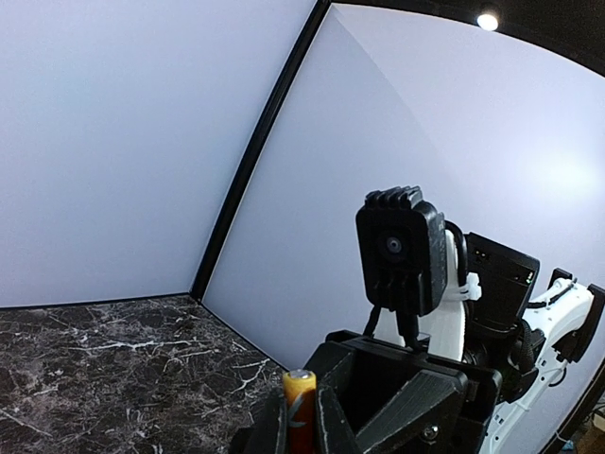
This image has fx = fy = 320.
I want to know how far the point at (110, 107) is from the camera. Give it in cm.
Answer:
50.3cm.
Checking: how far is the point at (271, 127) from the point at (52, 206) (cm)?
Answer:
59.2cm.
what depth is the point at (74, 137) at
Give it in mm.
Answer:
466mm.
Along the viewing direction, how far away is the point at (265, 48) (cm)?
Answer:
74.8cm.
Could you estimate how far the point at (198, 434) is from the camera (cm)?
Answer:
41.1cm.
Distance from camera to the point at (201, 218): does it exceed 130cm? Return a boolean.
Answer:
False
